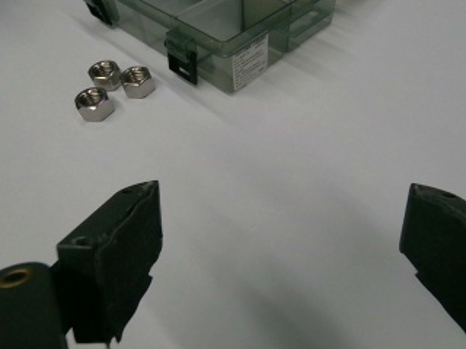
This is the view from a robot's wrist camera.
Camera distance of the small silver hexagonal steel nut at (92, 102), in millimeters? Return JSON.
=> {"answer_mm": 217}
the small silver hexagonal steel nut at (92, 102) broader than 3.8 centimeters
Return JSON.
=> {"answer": false}
